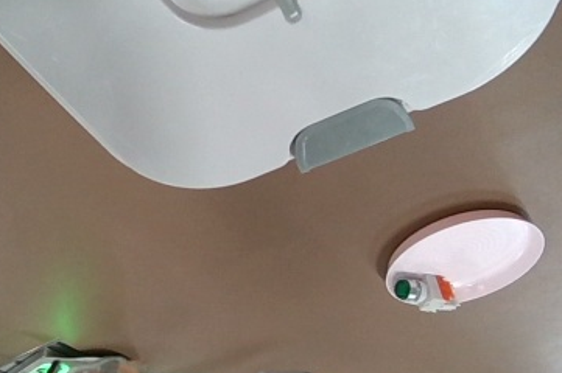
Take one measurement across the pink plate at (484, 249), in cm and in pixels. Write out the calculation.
Physical size ≈ 17.9 cm
Edge pixels: (387, 282), (540, 231)
Size in the image = √((540 - 387)² + (282 - 231)²) = 161 px
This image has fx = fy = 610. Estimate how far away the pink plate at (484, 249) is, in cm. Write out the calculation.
Depth = focal length × physical size / size in the image = 610 × 17.9 / 161 = 67.8 cm
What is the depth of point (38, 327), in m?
0.751
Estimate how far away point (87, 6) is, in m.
0.253
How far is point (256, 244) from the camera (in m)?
0.657
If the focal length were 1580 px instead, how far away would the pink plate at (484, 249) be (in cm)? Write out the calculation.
Depth = focal length × physical size / size in the image = 1580 × 17.9 / 161 = 175.7 cm
